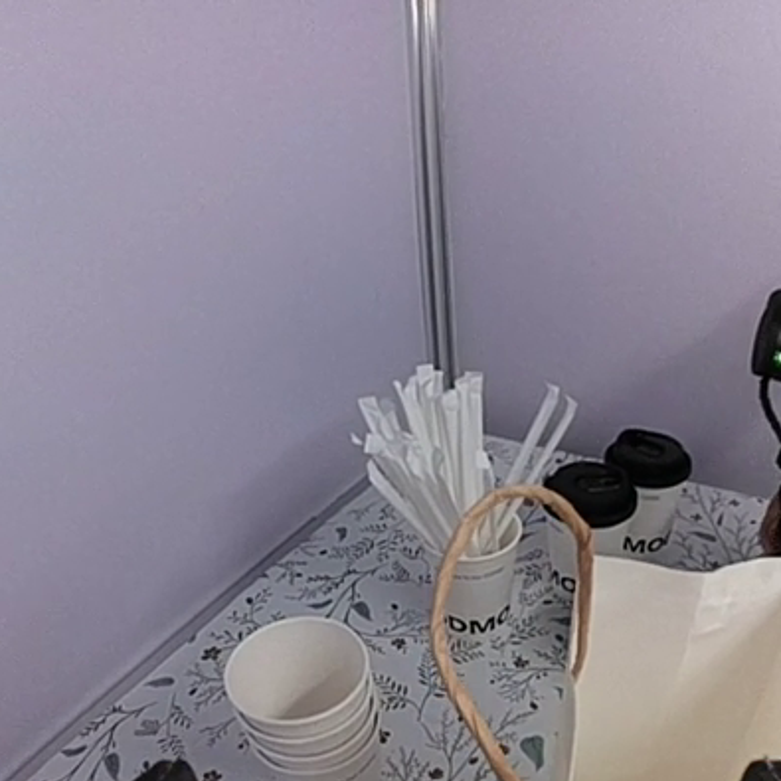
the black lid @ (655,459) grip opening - 9cm
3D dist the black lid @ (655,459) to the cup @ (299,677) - 39cm
